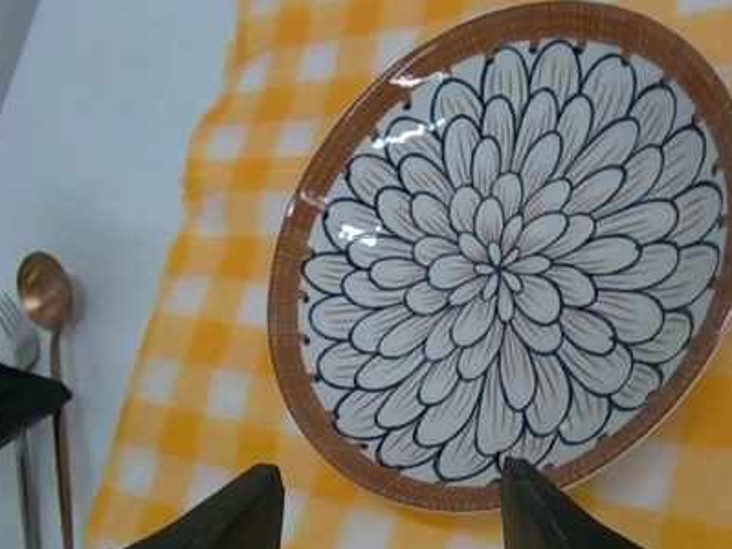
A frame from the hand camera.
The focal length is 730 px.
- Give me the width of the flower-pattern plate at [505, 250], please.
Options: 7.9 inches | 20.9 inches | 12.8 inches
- 7.9 inches
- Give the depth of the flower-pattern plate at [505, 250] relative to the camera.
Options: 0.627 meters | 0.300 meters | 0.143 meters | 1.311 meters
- 0.300 meters
